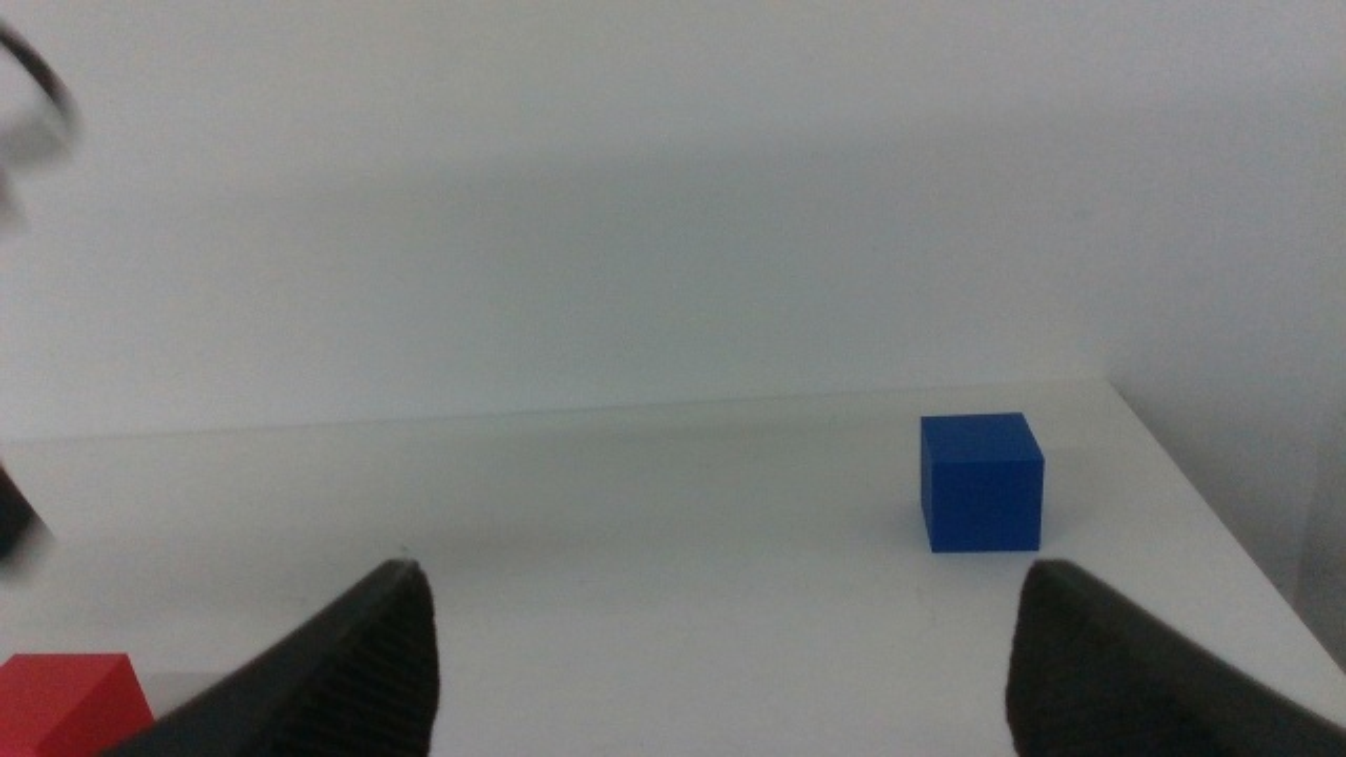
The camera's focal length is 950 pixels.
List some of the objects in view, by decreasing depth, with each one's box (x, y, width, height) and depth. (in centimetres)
- blue cube: [921, 412, 124, 141]; 44.4 cm
- red cube: [0, 654, 154, 103]; 33.7 cm

